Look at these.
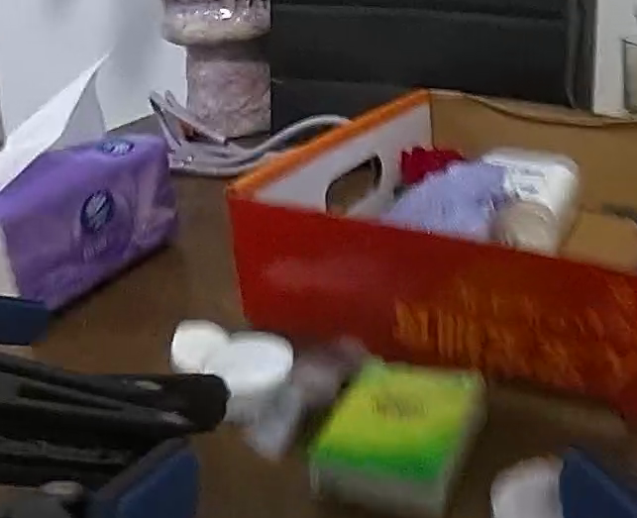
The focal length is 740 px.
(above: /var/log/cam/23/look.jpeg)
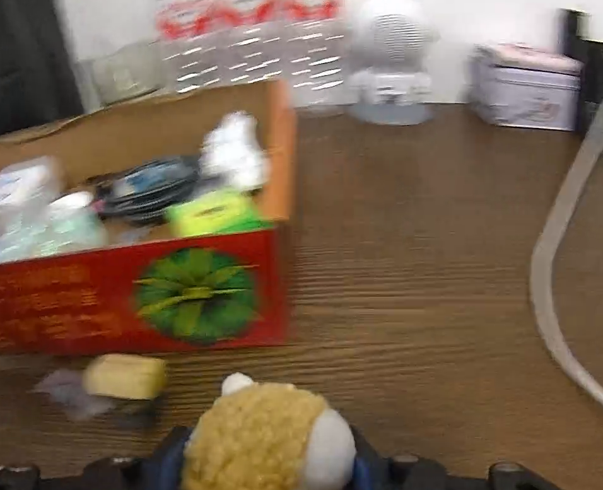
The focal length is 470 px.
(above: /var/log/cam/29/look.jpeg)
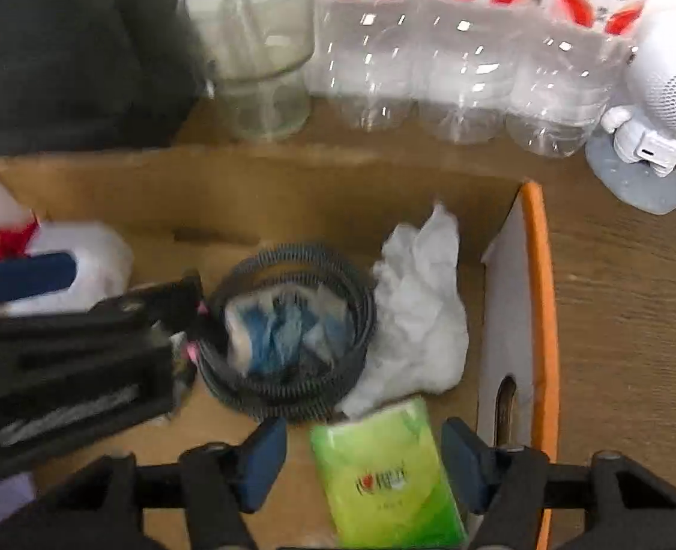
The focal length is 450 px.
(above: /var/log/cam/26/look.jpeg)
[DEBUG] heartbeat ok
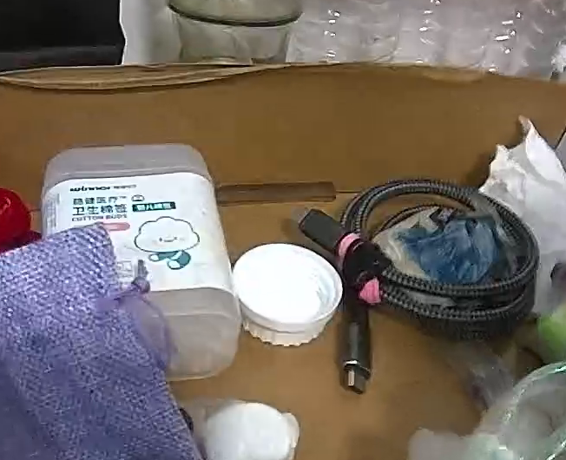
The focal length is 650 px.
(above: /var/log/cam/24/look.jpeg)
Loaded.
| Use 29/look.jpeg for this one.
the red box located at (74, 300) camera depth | 7.9 in |
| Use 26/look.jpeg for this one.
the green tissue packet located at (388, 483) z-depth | 6.4 in |
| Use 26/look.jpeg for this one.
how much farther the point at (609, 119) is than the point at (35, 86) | 1.4 in |
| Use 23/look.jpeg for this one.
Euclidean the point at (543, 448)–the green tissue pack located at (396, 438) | 2.4 in |
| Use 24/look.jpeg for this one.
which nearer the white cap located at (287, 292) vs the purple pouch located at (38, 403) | the purple pouch |
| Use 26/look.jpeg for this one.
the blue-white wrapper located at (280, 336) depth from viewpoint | 7.6 in |
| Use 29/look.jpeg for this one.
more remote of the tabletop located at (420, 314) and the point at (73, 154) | the point at (73, 154) |
